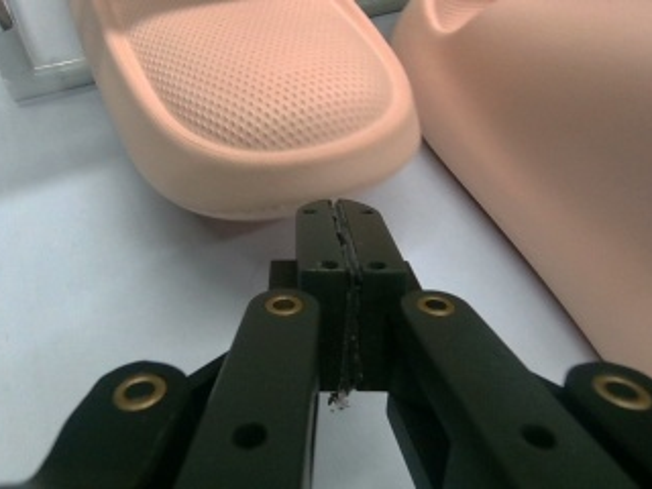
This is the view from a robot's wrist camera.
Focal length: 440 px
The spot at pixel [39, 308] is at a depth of 121 millimeters.
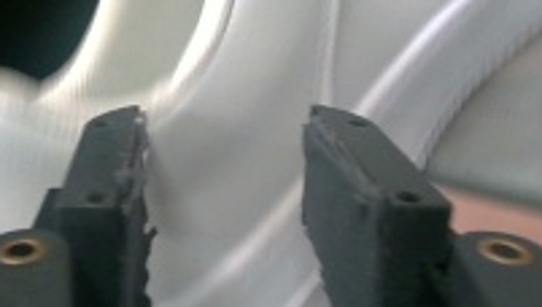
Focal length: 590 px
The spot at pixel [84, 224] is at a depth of 74 millimeters.
